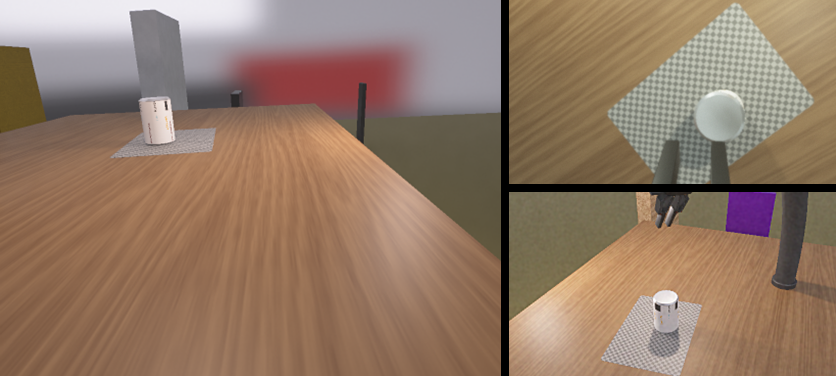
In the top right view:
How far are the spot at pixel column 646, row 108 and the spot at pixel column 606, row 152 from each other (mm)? 120 millimeters
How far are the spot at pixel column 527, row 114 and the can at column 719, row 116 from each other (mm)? 406 millimeters
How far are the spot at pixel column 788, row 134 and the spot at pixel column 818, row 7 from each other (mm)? 219 millimeters
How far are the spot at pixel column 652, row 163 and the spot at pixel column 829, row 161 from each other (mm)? 322 millimeters
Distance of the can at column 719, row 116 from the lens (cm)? 38.8 centimeters
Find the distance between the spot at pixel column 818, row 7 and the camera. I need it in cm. 45.3 centimeters
